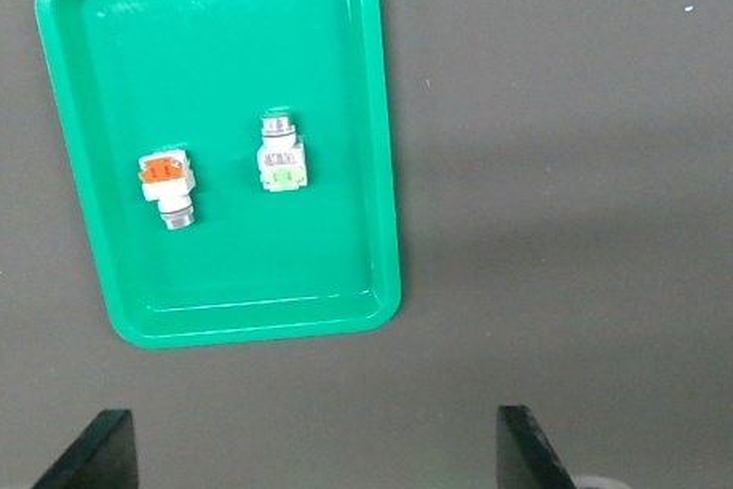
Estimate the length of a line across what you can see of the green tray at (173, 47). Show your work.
Real size ≈ 26.2 cm
Opposite edges: (71, 159), (389, 130)
Apparent size = sqrt((389 - 71)^2 + (159 - 130)^2) = 319 px
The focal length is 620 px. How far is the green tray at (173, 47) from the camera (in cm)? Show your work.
Distance from the camera = focal length * real size / apparent size = 620 * 26.2 / 319 = 50.9 cm
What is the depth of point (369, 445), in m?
0.638
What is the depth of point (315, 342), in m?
0.598
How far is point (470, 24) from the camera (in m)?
0.507
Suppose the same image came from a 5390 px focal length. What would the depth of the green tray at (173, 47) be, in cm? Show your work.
Distance from the camera = focal length * real size / apparent size = 5390 * 26.2 / 319 = 442.7 cm
